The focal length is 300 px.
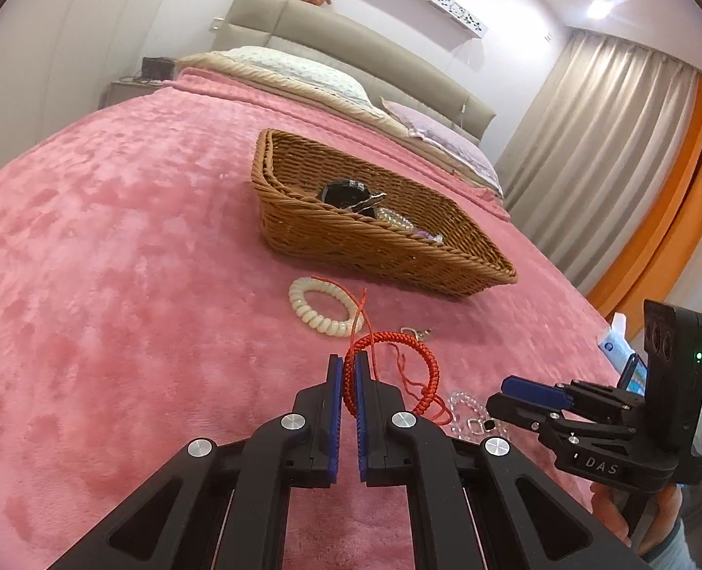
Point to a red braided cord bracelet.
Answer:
(413, 351)

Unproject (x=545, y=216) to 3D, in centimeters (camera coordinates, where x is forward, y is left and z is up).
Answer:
(177.2, -139.2, 49.3)

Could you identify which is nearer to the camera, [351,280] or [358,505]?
[358,505]

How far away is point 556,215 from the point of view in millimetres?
1691

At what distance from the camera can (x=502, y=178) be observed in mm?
2193

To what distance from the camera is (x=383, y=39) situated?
4.327ft

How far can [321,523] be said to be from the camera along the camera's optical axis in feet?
0.309

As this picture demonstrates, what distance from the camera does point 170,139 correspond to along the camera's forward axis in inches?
12.24

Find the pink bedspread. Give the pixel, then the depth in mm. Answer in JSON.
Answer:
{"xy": [108, 283], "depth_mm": 127}

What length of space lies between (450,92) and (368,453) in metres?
2.121

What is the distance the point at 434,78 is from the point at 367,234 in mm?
1914

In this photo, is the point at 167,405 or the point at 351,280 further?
the point at 351,280

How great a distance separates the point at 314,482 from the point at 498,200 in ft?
5.750

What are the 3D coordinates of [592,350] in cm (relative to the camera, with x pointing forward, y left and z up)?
(48.5, -53.1, -14.2)

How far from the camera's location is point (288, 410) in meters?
0.132

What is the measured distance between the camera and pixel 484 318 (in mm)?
314

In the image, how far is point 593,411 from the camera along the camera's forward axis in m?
0.154

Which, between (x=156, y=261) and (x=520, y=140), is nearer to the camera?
(x=156, y=261)

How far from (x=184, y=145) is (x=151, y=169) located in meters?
0.102
